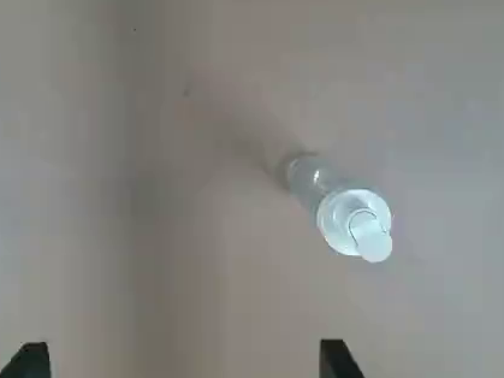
[request] how far in front of the tool tip is the condiment bottle at (344, 213), along the approach
(A) 24 cm (B) 47 cm
[reply] (A)
[request] does the tool need to go right to center on the condiment bottle at (344, 213)
(A) Yes (B) No
[reply] (A)
